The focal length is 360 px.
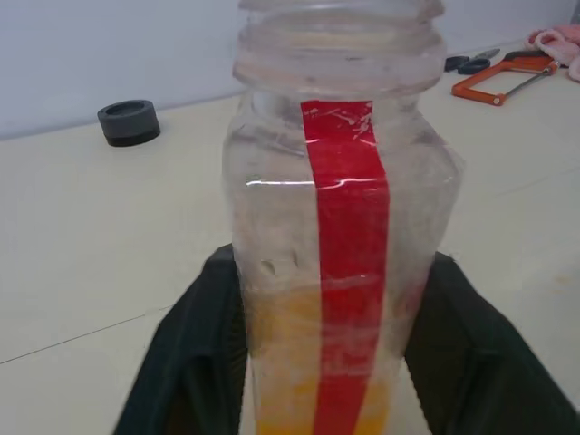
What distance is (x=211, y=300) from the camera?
2.54 inches

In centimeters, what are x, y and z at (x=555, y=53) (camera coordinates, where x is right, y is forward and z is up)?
(42.6, 57.5, 26.7)

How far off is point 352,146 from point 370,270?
23 millimetres

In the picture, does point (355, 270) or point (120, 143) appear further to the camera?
point (120, 143)

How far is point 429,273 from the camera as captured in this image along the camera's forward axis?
0.227 feet

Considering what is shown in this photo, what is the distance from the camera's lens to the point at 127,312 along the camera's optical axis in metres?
0.218

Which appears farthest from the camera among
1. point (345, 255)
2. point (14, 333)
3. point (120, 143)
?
point (120, 143)

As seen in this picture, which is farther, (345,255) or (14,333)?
(14,333)

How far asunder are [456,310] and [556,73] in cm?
65.3

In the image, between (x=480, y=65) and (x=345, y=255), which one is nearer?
(x=345, y=255)

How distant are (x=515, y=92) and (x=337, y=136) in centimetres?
53.4

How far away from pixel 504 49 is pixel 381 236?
0.795 metres

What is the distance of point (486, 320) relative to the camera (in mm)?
64

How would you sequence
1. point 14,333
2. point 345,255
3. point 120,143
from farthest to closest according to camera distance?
point 120,143 > point 14,333 > point 345,255

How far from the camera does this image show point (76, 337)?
20.7 centimetres

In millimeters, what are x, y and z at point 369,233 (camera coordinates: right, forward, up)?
(13, 61, -2)

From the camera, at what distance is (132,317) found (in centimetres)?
21.4

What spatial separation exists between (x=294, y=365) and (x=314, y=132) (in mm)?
46

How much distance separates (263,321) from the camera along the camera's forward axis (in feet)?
0.228

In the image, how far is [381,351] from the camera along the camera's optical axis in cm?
7.1

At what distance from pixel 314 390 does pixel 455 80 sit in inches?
22.94

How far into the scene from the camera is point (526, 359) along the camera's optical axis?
6.2 centimetres

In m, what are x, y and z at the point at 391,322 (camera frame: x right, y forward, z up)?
(0.019, 0.069, -0.020)
